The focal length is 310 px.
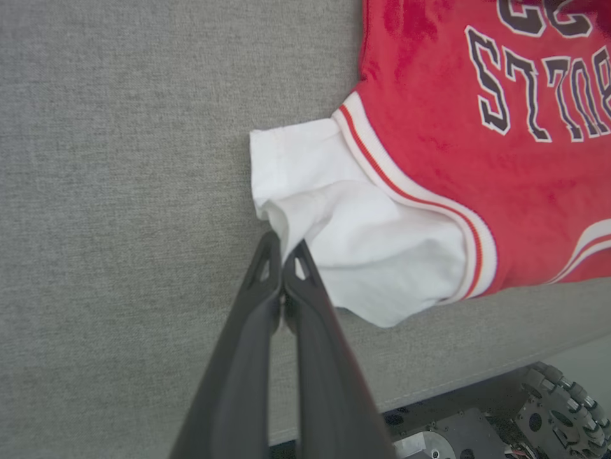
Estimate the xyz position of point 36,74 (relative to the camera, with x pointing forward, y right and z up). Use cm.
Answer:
(12.2, -12.1, 7.0)

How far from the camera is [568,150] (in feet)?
0.725

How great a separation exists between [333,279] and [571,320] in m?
0.209

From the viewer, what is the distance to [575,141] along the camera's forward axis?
0.224 metres

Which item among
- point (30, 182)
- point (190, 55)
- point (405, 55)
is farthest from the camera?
point (405, 55)

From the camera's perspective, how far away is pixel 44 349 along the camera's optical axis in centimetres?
12.2

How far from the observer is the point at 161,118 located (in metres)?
0.139

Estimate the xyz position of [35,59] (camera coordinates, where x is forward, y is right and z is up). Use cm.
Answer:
(12.2, -12.2, 7.7)

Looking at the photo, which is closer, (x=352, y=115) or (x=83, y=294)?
(x=83, y=294)

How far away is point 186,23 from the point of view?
0.145 m

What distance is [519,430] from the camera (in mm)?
443

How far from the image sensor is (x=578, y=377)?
0.460 m

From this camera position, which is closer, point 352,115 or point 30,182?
point 30,182

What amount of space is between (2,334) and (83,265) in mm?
44

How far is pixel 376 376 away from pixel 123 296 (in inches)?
5.58

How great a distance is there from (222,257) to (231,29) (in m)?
0.118

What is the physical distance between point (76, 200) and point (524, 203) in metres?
0.245

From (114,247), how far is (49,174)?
4.3cm

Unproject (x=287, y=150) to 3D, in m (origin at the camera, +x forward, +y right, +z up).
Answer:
(0.151, -0.009, 0.039)

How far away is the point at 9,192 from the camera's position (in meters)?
0.117

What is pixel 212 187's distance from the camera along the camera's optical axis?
5.78 inches

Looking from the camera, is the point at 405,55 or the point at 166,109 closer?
the point at 166,109

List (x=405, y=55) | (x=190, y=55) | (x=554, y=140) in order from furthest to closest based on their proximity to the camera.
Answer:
(x=554, y=140), (x=405, y=55), (x=190, y=55)
